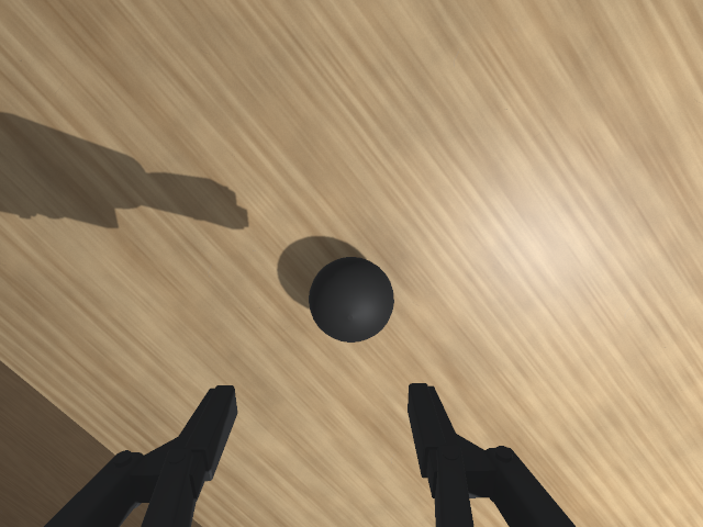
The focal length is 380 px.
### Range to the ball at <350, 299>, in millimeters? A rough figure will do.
227 mm.

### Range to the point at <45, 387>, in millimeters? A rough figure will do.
317 mm.

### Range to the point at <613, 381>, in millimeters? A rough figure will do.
302 mm.

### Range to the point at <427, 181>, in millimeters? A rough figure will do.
259 mm.

